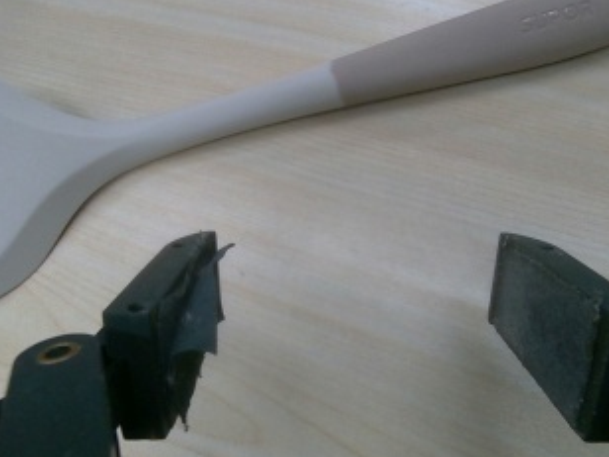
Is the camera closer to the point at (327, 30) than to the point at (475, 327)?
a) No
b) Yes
a) No

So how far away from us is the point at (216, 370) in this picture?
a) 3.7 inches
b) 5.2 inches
b) 5.2 inches

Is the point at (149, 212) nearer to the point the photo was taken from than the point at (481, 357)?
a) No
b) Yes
a) No

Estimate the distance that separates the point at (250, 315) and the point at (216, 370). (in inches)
0.8 inches

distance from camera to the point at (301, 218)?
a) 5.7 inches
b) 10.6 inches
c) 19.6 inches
a) 5.7 inches

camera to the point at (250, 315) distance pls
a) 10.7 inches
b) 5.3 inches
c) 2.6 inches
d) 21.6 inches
b) 5.3 inches

